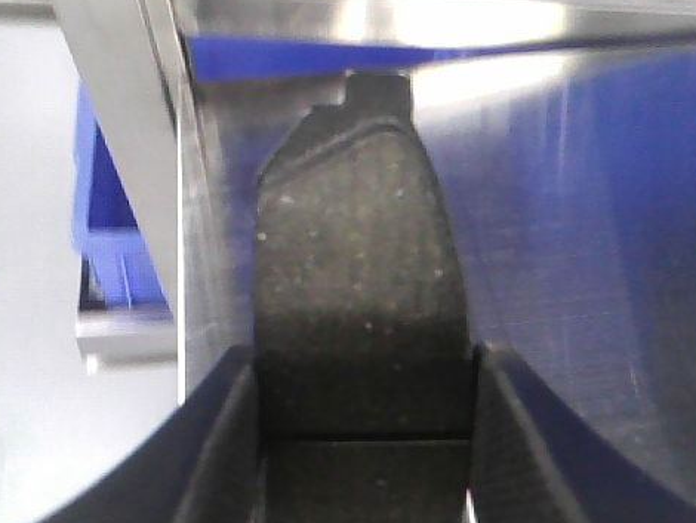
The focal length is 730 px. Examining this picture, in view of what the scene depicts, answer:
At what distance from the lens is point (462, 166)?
446 mm

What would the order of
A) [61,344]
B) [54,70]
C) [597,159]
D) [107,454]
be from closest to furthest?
[597,159] < [107,454] < [61,344] < [54,70]

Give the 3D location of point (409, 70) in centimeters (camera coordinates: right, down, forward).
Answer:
(4.2, -13.2, 49.6)

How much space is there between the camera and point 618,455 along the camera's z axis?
0.086m

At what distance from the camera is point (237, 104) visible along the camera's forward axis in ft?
1.532

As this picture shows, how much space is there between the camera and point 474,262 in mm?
408

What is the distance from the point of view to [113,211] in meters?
0.840

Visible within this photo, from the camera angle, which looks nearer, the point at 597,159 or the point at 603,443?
the point at 603,443

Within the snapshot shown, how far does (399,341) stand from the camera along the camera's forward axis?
0.373ft

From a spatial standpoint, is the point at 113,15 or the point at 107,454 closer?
the point at 113,15

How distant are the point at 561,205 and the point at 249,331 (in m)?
0.203

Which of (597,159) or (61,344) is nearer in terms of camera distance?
(597,159)

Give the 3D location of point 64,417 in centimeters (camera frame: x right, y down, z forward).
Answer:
(-45.0, 24.6, 120.2)

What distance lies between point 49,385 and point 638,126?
41.57 inches

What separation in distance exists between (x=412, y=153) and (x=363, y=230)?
1.5 cm

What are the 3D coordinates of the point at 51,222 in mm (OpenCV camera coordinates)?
(-564, -74, 1411)

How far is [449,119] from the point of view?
1.533 feet

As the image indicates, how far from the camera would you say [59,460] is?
1.163m

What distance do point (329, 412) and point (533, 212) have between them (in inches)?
13.25

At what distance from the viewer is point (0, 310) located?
1306 millimetres

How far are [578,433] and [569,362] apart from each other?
30.1 centimetres

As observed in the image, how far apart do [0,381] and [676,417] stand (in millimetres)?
1139

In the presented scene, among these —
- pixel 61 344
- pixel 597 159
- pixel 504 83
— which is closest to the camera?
pixel 597 159
